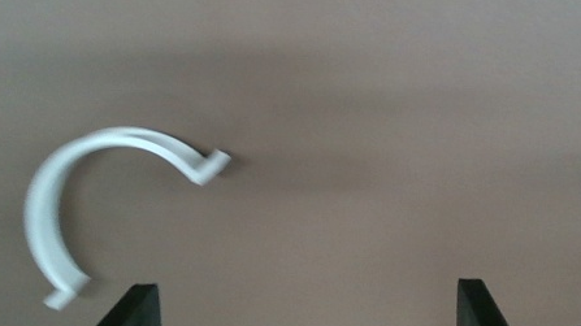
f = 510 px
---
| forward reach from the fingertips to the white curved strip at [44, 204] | 24.7 centimeters |
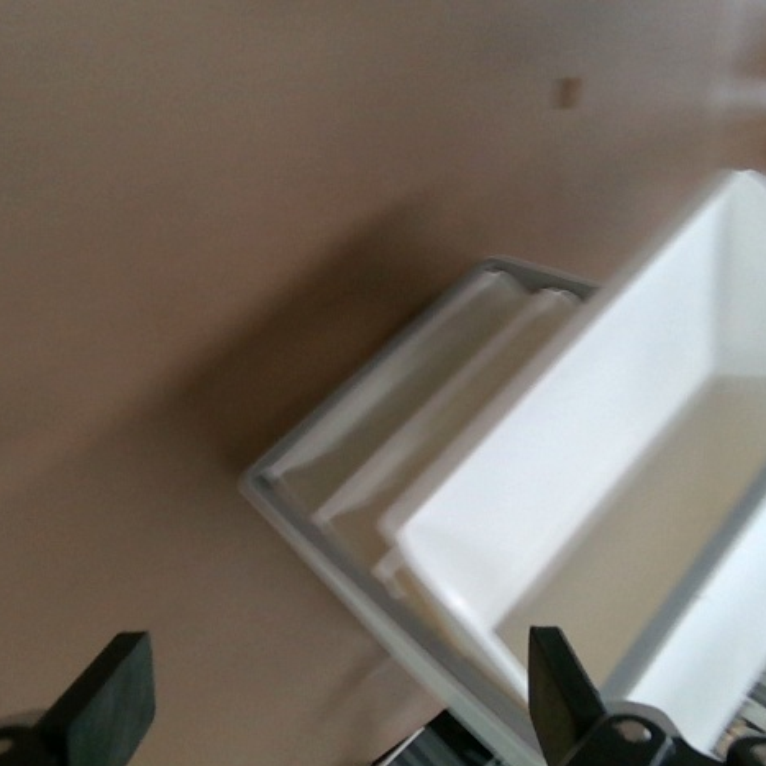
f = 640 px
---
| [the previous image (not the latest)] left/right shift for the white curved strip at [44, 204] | left by 23.8 centimeters |
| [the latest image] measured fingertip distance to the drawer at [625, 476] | 27.2 centimeters |
